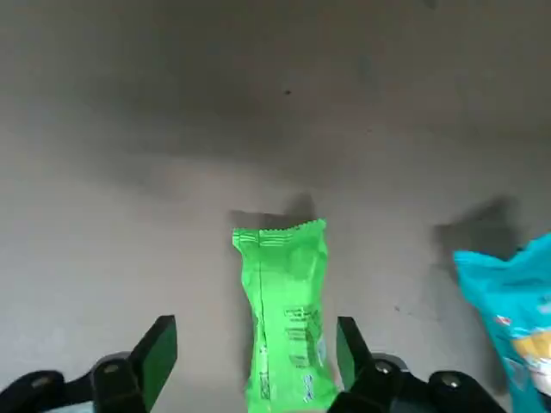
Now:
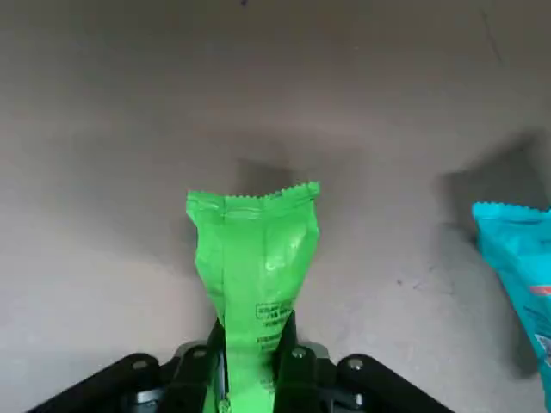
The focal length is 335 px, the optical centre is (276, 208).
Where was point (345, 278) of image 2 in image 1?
[354, 303]
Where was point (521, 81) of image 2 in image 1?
[495, 158]
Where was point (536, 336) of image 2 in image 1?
[506, 359]
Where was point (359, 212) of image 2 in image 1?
[366, 252]
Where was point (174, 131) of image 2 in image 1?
[227, 183]
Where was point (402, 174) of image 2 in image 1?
[401, 224]
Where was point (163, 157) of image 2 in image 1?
[217, 202]
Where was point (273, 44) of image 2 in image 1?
[306, 122]
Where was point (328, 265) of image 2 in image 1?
[340, 292]
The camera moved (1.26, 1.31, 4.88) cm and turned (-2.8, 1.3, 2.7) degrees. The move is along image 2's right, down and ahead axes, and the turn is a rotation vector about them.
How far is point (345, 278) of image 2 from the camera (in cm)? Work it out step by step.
Match in image 1: (354, 303)
Lens distortion: small
Corrected for the turn = (354, 303) rotated by (2.8, -1.3, -2.7) degrees = (349, 282)
Shift in x = 349 - 345 = 4 px, too small to triangulate
Depth: about 16.8 cm
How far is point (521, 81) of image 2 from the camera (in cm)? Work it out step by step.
Match in image 1: (495, 158)
Lens distortion: small
Corrected for the turn = (495, 158) rotated by (2.8, -1.3, -2.7) degrees = (483, 132)
Shift in y = 132 - 81 = 51 px
Pixels from centre = 132 - 208 = -76 px
Depth = (focal length * move down - pixels from centre * move ahead) / shift = (335 * 1.31 - (-76) * 4.88) / 51 = (438.85 - (-370.88)) / 51 = 809.73 / 51 = 15.9 cm
